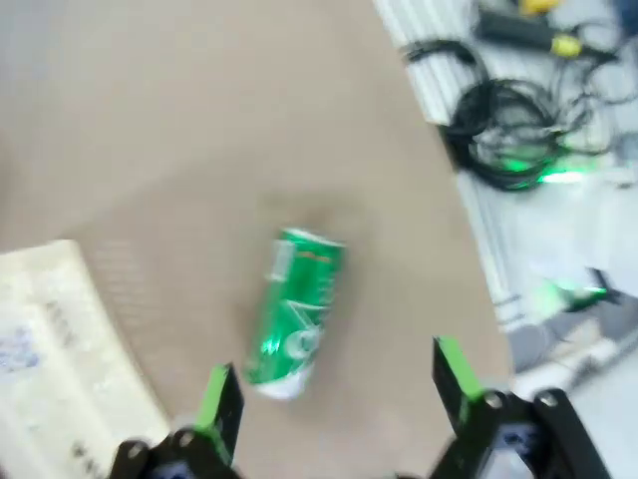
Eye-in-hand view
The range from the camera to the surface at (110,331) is 292 mm.
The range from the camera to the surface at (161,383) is 318 mm.
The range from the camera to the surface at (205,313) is 310 mm.
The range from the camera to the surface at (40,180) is 288 mm.
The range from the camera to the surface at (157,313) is 309 mm.
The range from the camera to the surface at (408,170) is 297 mm.
